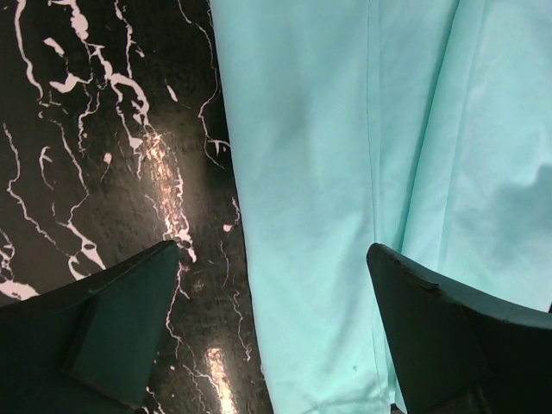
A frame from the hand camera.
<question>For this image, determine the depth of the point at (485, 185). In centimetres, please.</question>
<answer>The point at (485, 185) lies at roughly 23.9cm from the camera.</answer>
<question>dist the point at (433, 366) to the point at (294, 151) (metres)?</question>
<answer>The distance from the point at (433, 366) to the point at (294, 151) is 0.158m.</answer>
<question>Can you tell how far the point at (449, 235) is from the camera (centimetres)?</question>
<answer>Seen from the camera, the point at (449, 235) lies at a depth of 24.2cm.</answer>
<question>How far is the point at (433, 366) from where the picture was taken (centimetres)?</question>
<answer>The point at (433, 366) appears at a camera distance of 9.0cm.</answer>
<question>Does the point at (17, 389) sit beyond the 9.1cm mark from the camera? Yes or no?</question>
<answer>no</answer>
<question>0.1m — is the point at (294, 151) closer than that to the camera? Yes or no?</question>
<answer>no</answer>
